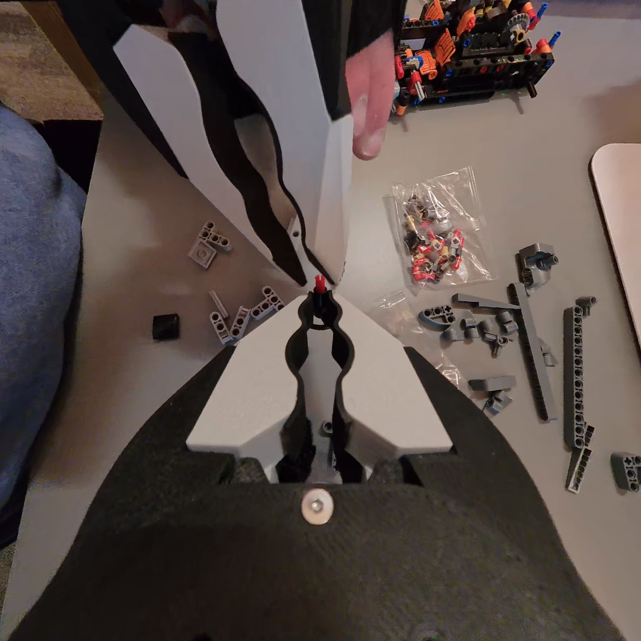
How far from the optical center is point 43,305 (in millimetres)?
164

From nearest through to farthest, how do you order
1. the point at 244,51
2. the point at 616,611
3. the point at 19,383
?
the point at 244,51, the point at 19,383, the point at 616,611

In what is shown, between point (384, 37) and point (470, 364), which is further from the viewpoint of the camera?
point (470, 364)

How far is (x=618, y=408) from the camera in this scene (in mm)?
201

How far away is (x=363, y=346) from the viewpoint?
9.5 cm

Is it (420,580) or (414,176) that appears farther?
(414,176)

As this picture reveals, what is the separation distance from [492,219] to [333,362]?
183 mm

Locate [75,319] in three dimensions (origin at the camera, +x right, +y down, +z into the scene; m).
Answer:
(-0.174, 0.000, 0.193)

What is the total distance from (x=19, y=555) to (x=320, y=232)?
257 millimetres

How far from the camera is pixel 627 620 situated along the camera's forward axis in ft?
0.566

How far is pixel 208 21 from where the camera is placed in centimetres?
9.5

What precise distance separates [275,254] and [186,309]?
0.114 m

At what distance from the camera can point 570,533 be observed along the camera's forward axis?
18.2 cm

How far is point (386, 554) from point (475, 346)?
19.5 centimetres

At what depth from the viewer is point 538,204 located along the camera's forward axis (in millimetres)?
234

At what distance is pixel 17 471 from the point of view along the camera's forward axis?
161 millimetres

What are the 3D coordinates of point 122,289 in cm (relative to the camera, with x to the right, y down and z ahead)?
(-14.5, -2.3, 20.0)

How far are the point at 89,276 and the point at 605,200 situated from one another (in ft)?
1.397

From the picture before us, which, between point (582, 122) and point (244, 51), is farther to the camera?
point (582, 122)

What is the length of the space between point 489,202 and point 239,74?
0.760 feet

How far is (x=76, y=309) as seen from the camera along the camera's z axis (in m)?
0.195

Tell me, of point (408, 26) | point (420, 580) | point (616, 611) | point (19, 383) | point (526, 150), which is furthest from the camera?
point (526, 150)

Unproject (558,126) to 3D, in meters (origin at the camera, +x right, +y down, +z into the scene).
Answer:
(0.224, -0.181, 0.252)
